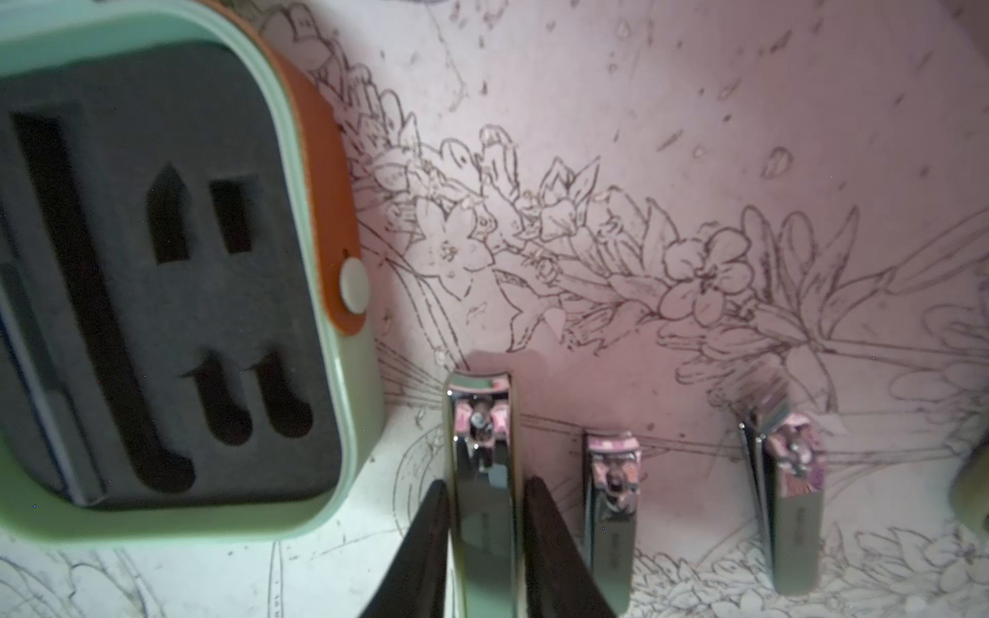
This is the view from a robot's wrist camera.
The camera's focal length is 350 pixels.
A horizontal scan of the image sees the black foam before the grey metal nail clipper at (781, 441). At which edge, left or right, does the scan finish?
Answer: Right.
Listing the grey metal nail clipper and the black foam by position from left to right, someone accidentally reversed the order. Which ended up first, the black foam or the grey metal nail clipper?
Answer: The grey metal nail clipper.
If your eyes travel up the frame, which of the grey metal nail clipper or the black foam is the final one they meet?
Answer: The black foam.
